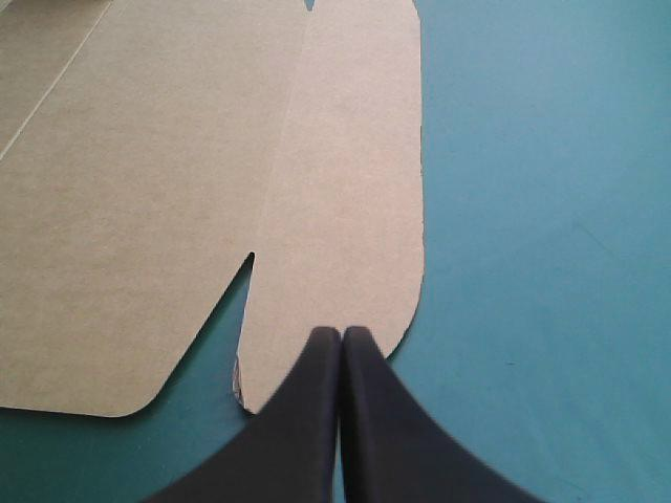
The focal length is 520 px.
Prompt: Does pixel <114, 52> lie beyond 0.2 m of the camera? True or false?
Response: true

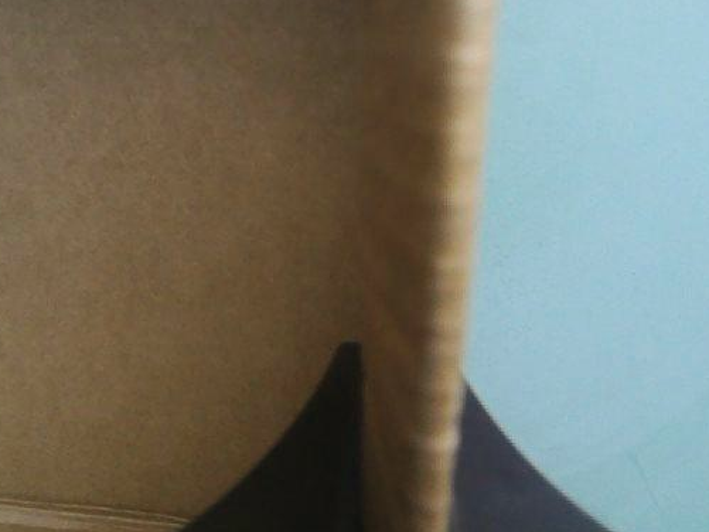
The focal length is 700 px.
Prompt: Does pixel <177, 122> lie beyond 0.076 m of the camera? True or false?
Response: true

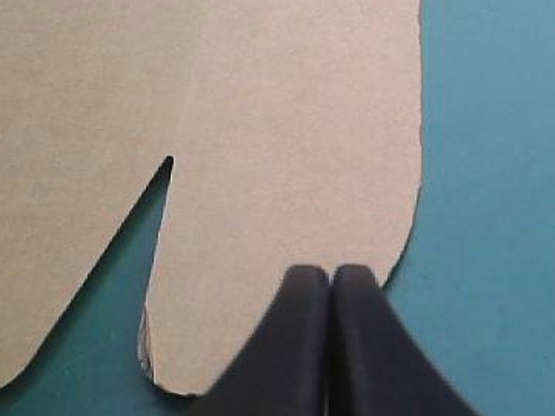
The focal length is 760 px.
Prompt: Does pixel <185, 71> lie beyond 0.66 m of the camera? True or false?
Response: false

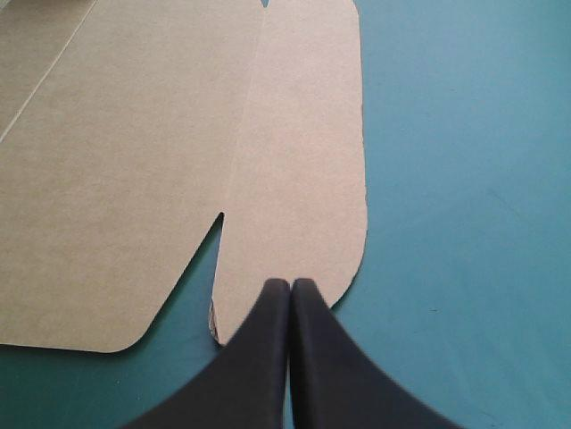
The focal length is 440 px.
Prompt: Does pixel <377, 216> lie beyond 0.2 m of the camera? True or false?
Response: true

